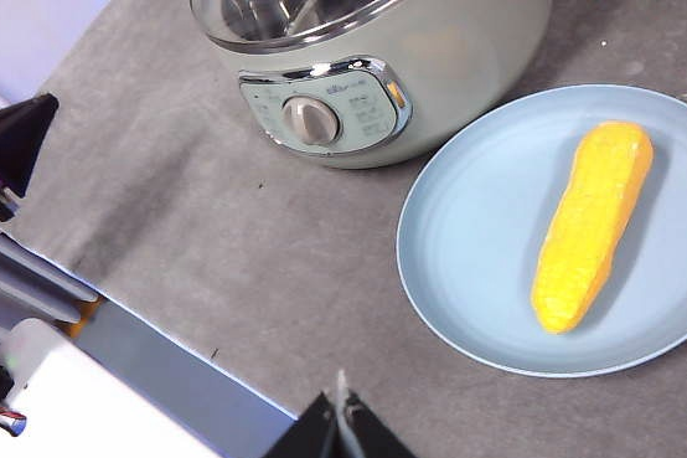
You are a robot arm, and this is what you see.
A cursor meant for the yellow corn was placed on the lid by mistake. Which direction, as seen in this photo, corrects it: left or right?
right
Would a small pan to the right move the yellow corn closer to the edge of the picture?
no
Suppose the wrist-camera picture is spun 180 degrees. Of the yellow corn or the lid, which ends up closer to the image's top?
the yellow corn
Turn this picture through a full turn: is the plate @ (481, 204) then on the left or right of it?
right
